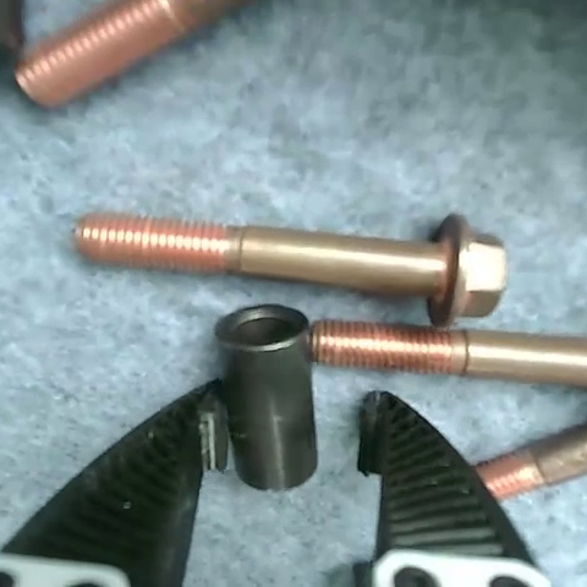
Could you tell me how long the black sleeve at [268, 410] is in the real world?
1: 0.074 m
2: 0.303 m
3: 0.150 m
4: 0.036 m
4
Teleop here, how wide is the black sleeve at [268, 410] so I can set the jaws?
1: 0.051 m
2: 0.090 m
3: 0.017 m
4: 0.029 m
3
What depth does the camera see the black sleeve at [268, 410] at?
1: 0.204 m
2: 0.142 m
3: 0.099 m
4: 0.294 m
3
